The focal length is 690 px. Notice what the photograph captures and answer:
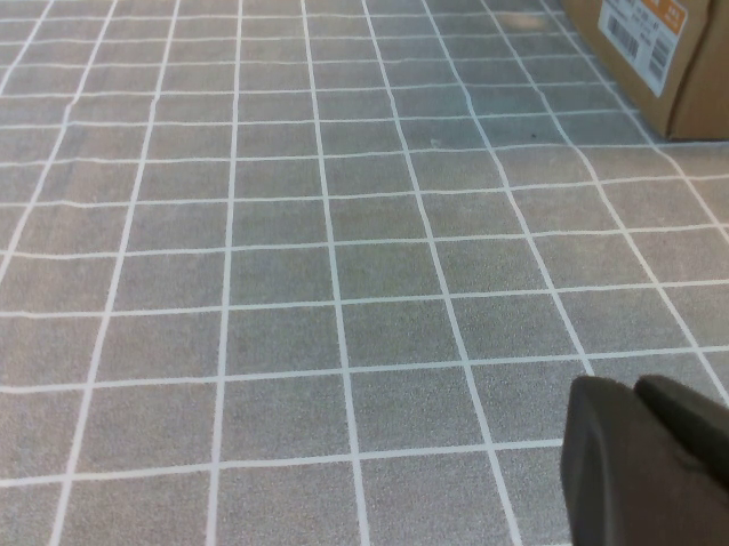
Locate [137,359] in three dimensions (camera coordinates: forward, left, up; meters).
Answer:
(0.277, 0.091, -0.035)

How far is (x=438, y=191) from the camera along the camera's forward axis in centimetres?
37.0

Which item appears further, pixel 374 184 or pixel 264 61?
pixel 264 61

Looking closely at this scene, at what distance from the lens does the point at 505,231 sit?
0.345 metres

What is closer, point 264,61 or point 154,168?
point 154,168

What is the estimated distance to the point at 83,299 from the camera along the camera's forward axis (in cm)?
30.2

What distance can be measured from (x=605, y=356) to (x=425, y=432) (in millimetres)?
85

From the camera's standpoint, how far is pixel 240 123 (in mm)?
417

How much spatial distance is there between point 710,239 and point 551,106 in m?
0.141

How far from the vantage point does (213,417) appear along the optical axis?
0.845 ft

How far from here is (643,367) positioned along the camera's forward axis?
0.925 feet

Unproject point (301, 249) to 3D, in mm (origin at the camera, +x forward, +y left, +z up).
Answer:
(331, 30, 11)

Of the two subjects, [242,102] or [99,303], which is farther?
[242,102]

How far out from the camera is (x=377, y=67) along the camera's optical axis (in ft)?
1.564

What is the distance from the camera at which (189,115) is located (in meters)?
0.422

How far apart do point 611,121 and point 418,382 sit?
245 millimetres

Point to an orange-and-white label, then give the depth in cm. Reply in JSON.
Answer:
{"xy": [656, 38], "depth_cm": 41.9}

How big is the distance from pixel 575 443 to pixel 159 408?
0.191 metres
